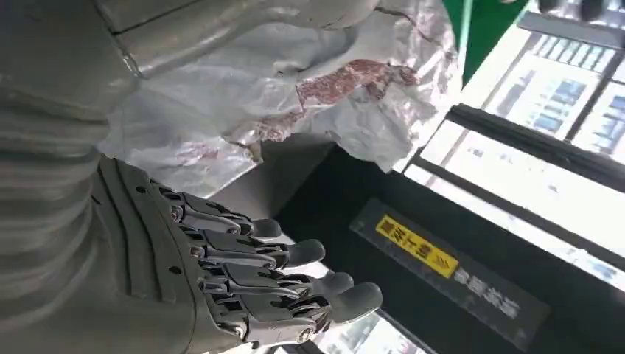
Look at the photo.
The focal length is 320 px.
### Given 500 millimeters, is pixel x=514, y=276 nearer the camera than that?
Yes.

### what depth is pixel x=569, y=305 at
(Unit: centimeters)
Approximately 28.9 centimeters.

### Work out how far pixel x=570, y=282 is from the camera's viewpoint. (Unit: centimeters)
About 29.7 centimeters from the camera.

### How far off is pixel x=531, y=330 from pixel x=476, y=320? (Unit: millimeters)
Around 45 millimeters, point to point.

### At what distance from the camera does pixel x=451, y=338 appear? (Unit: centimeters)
Approximately 30.7 centimeters.

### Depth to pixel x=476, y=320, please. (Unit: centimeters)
Close to 30.7 centimeters.

